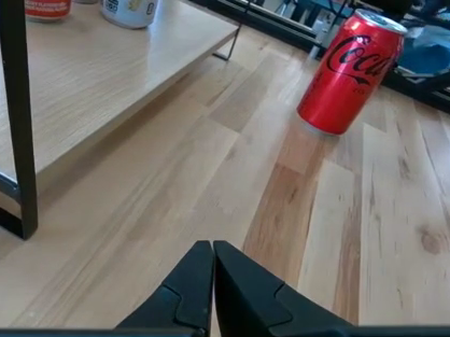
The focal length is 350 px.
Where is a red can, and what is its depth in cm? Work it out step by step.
Pixel: (365, 48)
Opposite edges: (325, 56), (376, 87)
Size in pixels = sqrt((376 - 325)**2 + (87 - 56)**2) = 60 px
True size ~ 6.3 cm
Depth = focal length * true size / size in pixels = 350 * 6.3 / 60 = 36.8 cm
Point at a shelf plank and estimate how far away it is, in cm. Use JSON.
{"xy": [104, 66], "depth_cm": 28.3}
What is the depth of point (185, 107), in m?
0.36
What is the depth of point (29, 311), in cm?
17.2
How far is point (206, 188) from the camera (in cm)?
27.7
